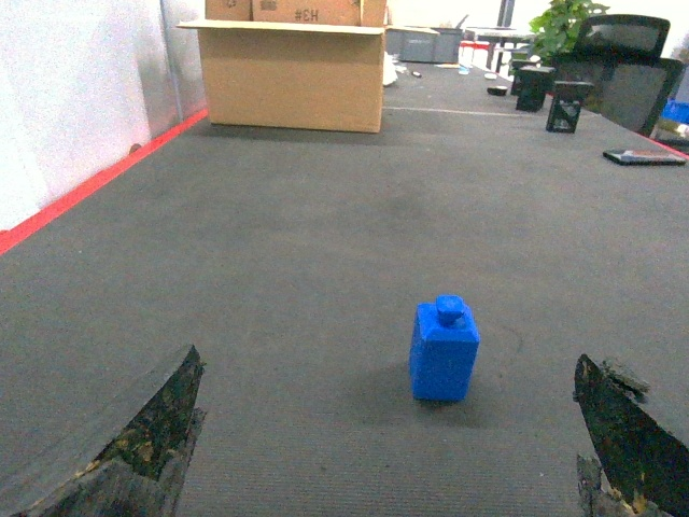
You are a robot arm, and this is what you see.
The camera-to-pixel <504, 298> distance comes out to 510 mm.
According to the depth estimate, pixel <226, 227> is 645 mm from the camera.
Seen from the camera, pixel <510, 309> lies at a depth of 491 mm.
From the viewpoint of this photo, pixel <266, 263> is 561 mm away.
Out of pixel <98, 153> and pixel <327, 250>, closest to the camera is pixel <327, 250>.
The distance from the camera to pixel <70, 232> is 619 mm.
